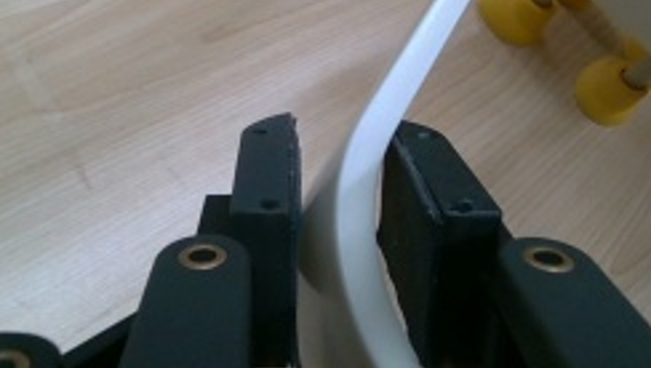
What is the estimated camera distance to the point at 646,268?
1.048 ft

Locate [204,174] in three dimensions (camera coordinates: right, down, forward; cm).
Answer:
(-5.7, -0.5, 27.1)

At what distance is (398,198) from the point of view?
3.62 inches

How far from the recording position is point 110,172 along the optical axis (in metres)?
0.259

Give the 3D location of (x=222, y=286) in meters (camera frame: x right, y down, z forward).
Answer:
(-0.012, 0.012, 0.067)

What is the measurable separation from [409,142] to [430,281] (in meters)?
0.025

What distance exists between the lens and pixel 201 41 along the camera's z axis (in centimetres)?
30.0

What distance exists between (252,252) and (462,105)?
0.274 m

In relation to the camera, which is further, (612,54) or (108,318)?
(612,54)

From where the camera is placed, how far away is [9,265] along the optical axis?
0.231 meters

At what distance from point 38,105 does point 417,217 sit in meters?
0.235

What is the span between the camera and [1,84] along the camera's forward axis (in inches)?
10.24

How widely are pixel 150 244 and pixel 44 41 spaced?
118 millimetres

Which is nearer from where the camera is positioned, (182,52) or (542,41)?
(182,52)

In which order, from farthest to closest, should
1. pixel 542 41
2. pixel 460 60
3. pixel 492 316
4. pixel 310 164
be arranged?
pixel 542 41 → pixel 460 60 → pixel 310 164 → pixel 492 316

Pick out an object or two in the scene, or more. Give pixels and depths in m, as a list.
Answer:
- wooden table (28, 14): 0.278 m

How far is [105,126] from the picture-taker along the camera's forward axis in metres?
0.266

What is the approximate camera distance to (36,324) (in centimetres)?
22.6
